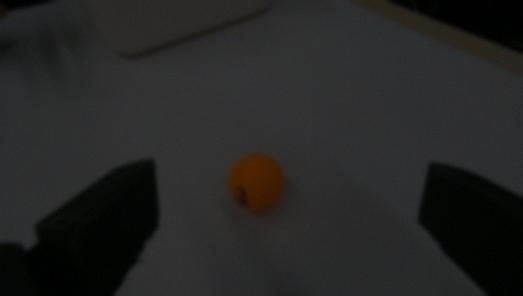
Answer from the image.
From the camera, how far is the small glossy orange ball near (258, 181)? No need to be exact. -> about 7 inches
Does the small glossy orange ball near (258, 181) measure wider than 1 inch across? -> yes
